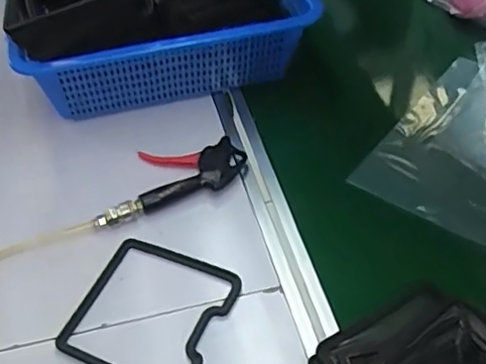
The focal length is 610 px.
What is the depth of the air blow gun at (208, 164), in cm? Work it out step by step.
Edge pixels: (96, 228), (232, 142)
Real size ≈ 19.2 cm
Size in the image = sqrt((232 - 96)^2 + (228 - 142)^2) = 161 px
Distance = focal length * real size / size in the image = 610 * 19.2 / 161 = 72.7 cm
